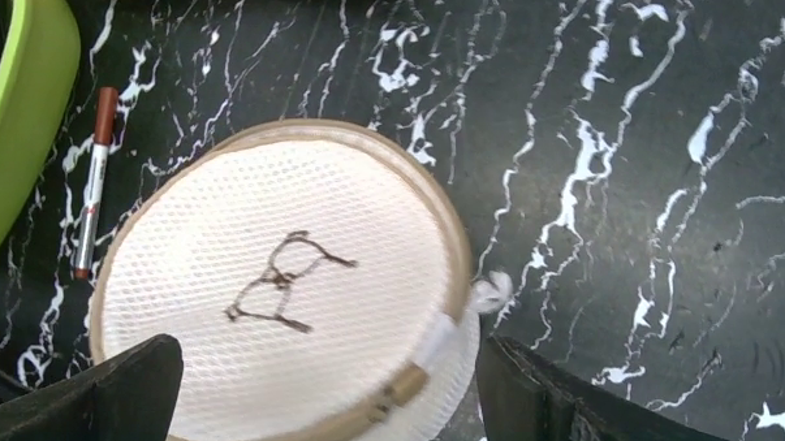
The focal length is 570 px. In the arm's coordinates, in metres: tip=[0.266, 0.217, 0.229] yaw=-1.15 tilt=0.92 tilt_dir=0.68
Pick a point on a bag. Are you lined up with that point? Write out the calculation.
Bag: pixel (281, 289)
Going straight down, the gripper lands at: (391, 325)
Error right in the picture ~ -0.048 m
Error up in the picture ~ 0.014 m
Picture right, in the arm's axes = (cos(yaw), sin(yaw)) = (cos(-1.15), sin(-1.15)) = (0.408, -0.913)
Picture up, in the arm's axes = (-sin(yaw), cos(yaw)) = (0.913, 0.408)
Move = error right * picture right + error up * picture up = -0.048 * (0.408, -0.913) + 0.014 * (0.913, 0.408) = (-0.007, 0.050) m
Target = tip + move = (0.266, 0.217) + (-0.007, 0.050) = (0.259, 0.267) m
Distance to move = sqrt((-0.007)**2 + 0.050**2) = 0.050 m
Lined up (within 0.02 m)? 0.050 >= 0.02, so no
